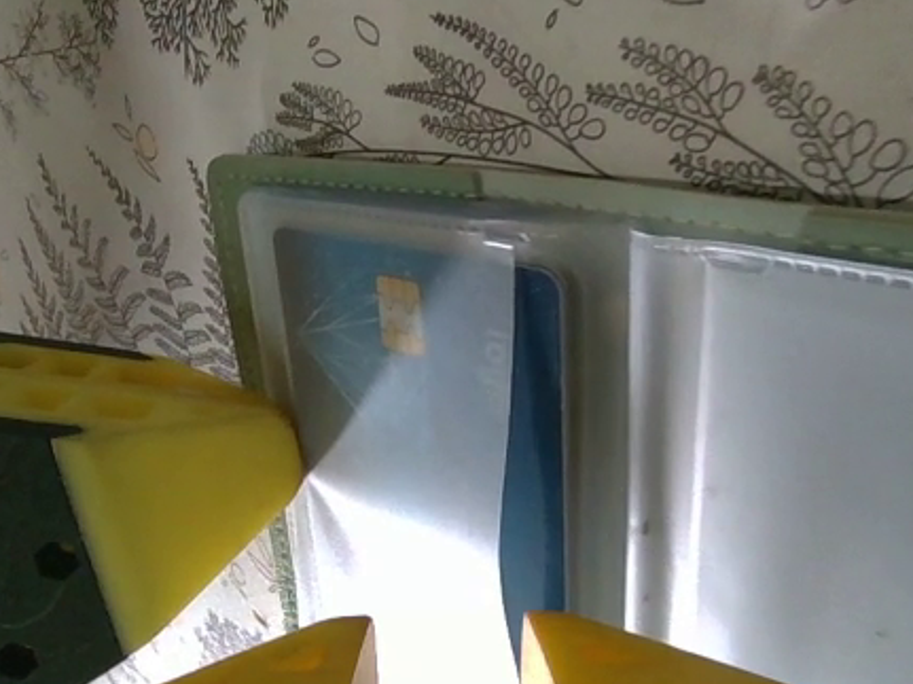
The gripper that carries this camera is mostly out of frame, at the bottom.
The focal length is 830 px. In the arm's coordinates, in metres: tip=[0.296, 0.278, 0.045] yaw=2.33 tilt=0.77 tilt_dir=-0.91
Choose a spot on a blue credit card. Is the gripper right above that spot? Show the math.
Blue credit card: pixel (541, 445)
Where the gripper would land: (574, 558)
Error right in the image: about -0.005 m
Error up in the image: about 0.015 m
Image right, in the arm's axes = (cos(yaw), sin(yaw)) = (cos(2.33), sin(2.33)) = (-0.688, 0.725)
Image up, in the arm's axes = (-sin(yaw), cos(yaw)) = (-0.725, -0.688)
Move = error right * image right + error up * image up = -0.005 * (-0.688, 0.725) + 0.015 * (-0.725, -0.688) = (-0.007, -0.014) m
Target = tip + move = (0.296, 0.278) + (-0.007, -0.014) = (0.289, 0.264) m
Distance to move = sqrt((-0.007)^2 + (-0.014)^2) = 0.016 m
Lined up (within 0.02 m)? 0.016 < 0.02, so yes
